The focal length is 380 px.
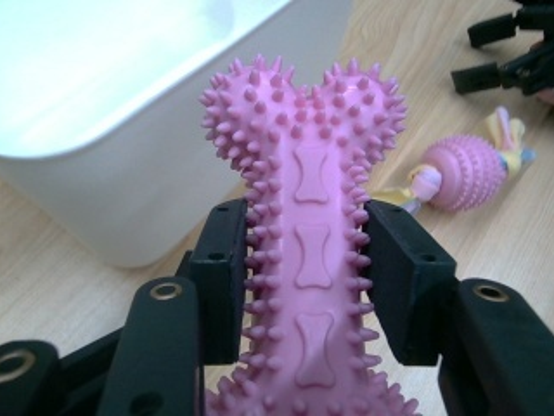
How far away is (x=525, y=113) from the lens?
36.0 cm

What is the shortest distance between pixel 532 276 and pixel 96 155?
0.306 meters

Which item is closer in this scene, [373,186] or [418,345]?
[418,345]

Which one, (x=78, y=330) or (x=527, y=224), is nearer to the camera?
(x=78, y=330)

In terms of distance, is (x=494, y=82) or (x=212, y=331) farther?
(x=494, y=82)

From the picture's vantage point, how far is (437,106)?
356mm

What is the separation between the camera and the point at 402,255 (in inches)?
2.99

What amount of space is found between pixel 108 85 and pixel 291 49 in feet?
0.621

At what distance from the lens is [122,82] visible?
12.77 inches

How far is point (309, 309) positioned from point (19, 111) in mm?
305

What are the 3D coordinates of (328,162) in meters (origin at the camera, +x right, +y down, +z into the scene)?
(0.012, -0.011, 0.086)

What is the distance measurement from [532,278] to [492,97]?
0.595 ft

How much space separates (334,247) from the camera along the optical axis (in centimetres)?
8.0

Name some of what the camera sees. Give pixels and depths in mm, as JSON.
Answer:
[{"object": "pink spiked bone toy", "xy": [309, 260], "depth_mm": 78}]

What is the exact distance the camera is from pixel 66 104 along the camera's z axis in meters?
0.305

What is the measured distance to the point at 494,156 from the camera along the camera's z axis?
0.264 meters

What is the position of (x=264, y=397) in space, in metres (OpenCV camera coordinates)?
(-0.002, 0.034, 0.067)

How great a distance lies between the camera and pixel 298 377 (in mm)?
68
